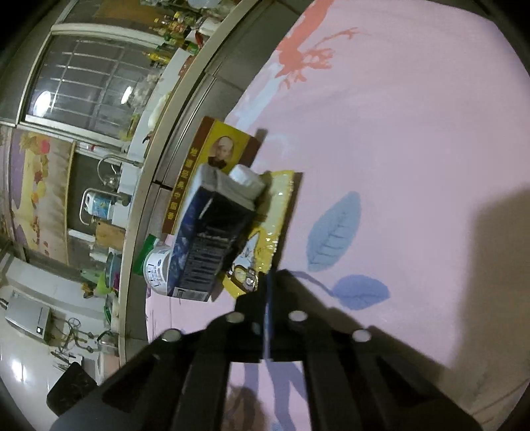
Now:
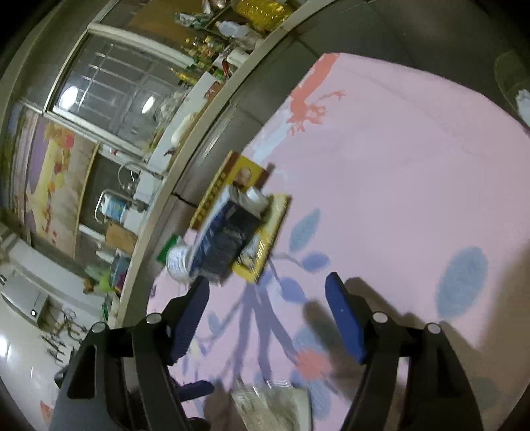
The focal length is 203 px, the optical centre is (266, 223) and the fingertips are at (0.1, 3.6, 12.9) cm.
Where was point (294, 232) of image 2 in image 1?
[315, 235]
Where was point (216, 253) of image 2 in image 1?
[196, 265]
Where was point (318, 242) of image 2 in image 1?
[360, 257]
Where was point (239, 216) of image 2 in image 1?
[220, 213]
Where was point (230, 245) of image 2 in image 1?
[214, 253]
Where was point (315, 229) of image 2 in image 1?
[352, 232]
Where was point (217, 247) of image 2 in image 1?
[195, 257]
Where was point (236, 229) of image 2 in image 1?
[218, 232]
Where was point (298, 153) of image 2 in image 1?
[300, 108]
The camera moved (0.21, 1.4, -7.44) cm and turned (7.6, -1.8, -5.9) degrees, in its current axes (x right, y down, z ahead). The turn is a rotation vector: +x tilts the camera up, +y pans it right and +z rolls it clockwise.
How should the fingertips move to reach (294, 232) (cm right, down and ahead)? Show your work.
Same point in image 1: (315, 235)
Lens distortion: small
With the camera's turn undone = (315, 235) rotated by (-7.6, 1.8, 5.9) degrees = (320, 268)
Shift in y = 268 - 232 = 36 px
Pixels from centre = 268 - 223 = 45 px
Depth = (focal length · move down - pixels from centre · move ahead) / shift = (203 · 1.4 - 45 · (-7.44)) / 36 = (284.2 - (-334.8)) / 36 = 619 / 36 = 17.2 cm
Right of the camera = (x - centre x) · depth / focal length = (294 - 266) · 17.2 / 203 = 2.4 cm
Down from the camera = (y - centre y) · depth / focal length = (232 - 223) · 17.2 / 203 = 0.8 cm
From the fingertips = (right, down, depth) - fingertips = (2.4, 0.8, 17.2) - (0.1, 3.6, 12.9) = (2.3, -2.8, 4.3) cm
Would the fingertips close on that exact spot? no
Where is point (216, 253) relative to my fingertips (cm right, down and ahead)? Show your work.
Same point in image 1: (196, 265)
Lens distortion: small
With the camera's turn undone = (196, 265) rotated by (-7.6, 1.8, 5.9) degrees = (195, 286)
Shift in y = 286 - 253 = 33 px
Pixels from centre = 286 - 223 = 63 px
Depth = (focal length · move down - pixels from centre · move ahead) / shift = (203 · 1.4 - 63 · (-7.44)) / 33 = (284.2 - (-468.72)) / 33 = 752.92 / 33 = 22.8 cm
Right of the camera ≈ -5.8 cm
Down from the camera ≈ 3.5 cm
From the fingertips = (right, down, depth) - fingertips = (-5.8, 3.5, 22.8) - (0.1, 3.6, 12.9) = (-5.9, -0.1, 9.9) cm
Would the fingertips close on that exact spot? no
